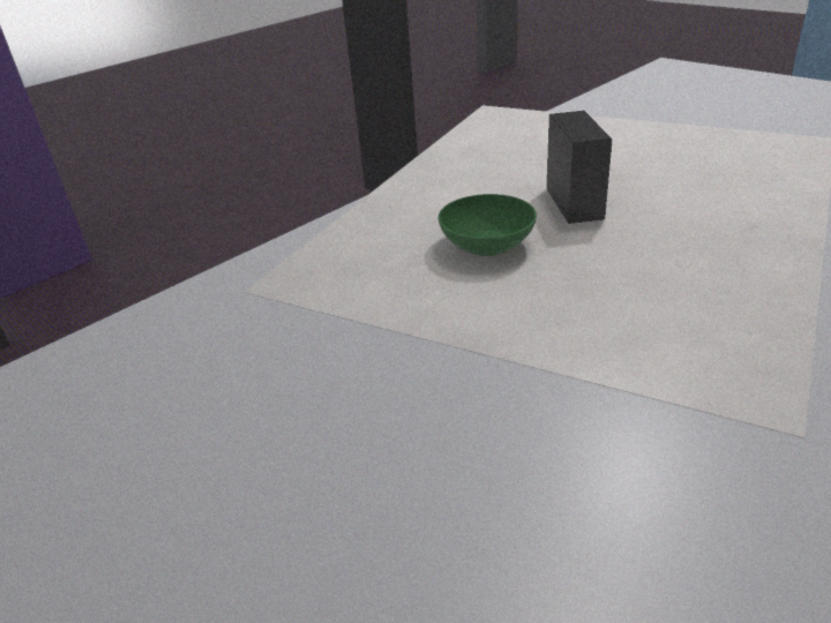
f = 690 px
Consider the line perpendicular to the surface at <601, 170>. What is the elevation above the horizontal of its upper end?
0°.
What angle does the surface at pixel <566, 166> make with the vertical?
0°.
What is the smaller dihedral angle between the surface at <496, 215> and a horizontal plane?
50°.
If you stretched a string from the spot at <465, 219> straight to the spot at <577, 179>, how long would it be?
109 millimeters.
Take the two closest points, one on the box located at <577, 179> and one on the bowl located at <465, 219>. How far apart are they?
42 millimeters.
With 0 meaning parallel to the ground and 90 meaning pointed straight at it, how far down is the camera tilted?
34°.
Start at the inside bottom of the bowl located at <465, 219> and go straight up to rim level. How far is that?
28 millimeters.
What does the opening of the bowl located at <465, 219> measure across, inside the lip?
84 millimeters.
